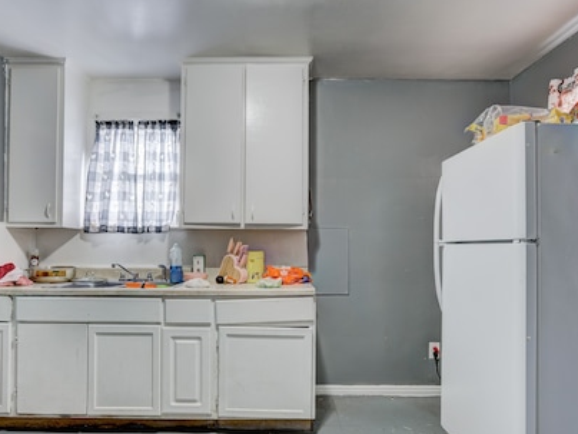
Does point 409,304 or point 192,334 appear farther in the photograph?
point 409,304

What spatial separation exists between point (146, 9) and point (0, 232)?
5.69ft

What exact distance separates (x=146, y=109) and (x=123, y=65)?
344mm

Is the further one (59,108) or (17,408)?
(59,108)

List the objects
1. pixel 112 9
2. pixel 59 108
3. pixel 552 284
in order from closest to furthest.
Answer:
pixel 552 284 < pixel 112 9 < pixel 59 108

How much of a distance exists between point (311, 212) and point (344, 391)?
1.35 m

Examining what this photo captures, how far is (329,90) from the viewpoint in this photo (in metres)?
3.13

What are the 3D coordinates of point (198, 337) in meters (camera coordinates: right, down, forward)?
(-0.54, 0.71, 2.33)

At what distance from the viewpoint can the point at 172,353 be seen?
232cm

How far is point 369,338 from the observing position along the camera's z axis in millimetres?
2982

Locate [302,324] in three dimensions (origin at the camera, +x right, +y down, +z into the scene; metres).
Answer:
(0.08, 0.63, 2.33)

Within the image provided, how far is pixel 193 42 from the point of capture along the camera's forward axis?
2553mm

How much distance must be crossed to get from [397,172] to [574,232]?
1601 millimetres

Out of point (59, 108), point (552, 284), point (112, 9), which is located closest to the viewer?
point (552, 284)

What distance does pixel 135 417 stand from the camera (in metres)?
2.29

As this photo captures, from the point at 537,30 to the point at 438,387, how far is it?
7.94 feet

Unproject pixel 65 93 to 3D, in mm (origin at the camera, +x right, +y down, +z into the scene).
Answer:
(-1524, -830, 2757)

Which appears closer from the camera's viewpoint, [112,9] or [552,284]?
[552,284]

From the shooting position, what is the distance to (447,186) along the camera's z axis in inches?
87.9

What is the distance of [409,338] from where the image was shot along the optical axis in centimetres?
299

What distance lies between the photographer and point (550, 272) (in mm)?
1578

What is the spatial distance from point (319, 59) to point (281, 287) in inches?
61.2

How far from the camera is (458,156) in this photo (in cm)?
211
